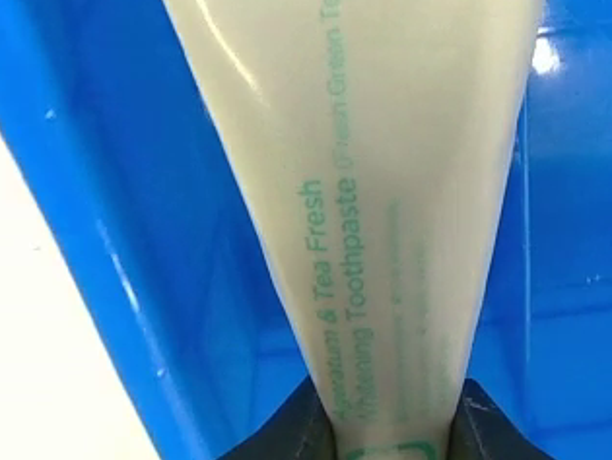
Estimate the real-world distance between the spot at pixel (168, 247) and the spot at pixel (272, 39).
(A) 88 centimetres
(B) 42 centimetres
(C) 10 centimetres
(D) 20 centimetres
Answer:
C
Taking depth into account, what's the distance between the spot at pixel (274, 422) and the spot at pixel (22, 193)?
(A) 7 centimetres
(B) 16 centimetres
Answer:
B
Of the spot at pixel (272, 39) and the spot at pixel (111, 286), which lies nearer to the camera?
(A) the spot at pixel (272, 39)
(B) the spot at pixel (111, 286)
Answer:
A
distance from camera to the spot at pixel (519, 321)?
(A) 11 centimetres
(B) 6 centimetres
(C) 4 centimetres
(D) 20 centimetres
Answer:
D
Along the viewing direction, how far away is the spot at pixel (168, 247)?
(A) 18 centimetres
(B) 4 centimetres
(C) 9 centimetres
Answer:
A
I want the one farther from the camera, the spot at pixel (274, 422) or the spot at pixel (2, 117).
(A) the spot at pixel (2, 117)
(B) the spot at pixel (274, 422)
Answer:
A
the depth at the spot at pixel (22, 193)?
(A) 37 centimetres
(B) 24 centimetres
(C) 56 centimetres
Answer:
B
what's the real distance the spot at pixel (111, 286) to the spot at pixel (2, 117)
(A) 4 centimetres
(B) 22 centimetres
(C) 7 centimetres
(D) 12 centimetres
Answer:
A
